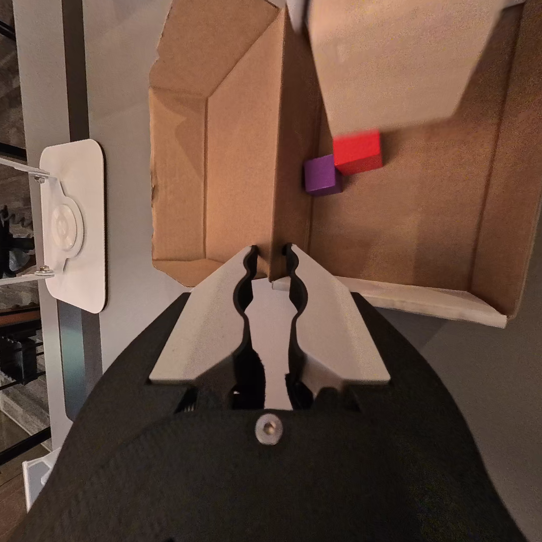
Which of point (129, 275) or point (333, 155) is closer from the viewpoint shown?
point (333, 155)

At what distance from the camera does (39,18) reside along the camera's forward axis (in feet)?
1.035

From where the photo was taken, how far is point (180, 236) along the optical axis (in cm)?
21.6

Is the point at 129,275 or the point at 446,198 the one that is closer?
the point at 446,198

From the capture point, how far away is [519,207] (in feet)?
0.302

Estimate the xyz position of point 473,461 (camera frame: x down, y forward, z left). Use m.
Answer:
(0.040, 0.048, -0.042)

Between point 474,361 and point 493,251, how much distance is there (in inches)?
2.87

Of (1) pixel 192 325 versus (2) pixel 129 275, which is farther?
(2) pixel 129 275

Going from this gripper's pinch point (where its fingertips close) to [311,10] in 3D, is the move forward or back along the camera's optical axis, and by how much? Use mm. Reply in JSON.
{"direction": "back", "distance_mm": 92}

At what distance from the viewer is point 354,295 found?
9.2 cm

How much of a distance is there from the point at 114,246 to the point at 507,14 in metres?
0.376

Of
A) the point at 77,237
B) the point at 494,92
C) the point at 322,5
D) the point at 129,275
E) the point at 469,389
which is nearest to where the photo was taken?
the point at 322,5

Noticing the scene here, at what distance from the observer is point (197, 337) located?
0.075 metres

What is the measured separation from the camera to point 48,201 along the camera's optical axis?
13.47 inches

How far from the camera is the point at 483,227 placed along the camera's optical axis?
12.1 centimetres

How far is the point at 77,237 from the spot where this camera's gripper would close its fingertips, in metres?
0.310

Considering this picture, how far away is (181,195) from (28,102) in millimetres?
375

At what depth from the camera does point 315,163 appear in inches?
5.85

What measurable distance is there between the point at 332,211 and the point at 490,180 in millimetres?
84

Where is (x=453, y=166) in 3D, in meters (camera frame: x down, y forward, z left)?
(-0.060, 0.130, -0.104)

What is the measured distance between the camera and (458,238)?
0.430 feet

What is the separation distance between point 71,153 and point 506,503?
533 millimetres

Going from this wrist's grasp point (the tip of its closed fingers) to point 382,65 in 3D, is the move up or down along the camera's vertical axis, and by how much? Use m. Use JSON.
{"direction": "up", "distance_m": 0.038}

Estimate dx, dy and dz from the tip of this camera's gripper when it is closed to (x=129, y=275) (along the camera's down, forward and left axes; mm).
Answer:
(21, 129, 175)

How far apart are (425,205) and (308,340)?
121 mm

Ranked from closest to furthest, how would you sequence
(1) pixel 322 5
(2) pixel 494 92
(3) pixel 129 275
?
(1) pixel 322 5
(2) pixel 494 92
(3) pixel 129 275

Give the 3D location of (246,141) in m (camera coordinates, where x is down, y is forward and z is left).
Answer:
(-0.090, 0.159, 0.017)
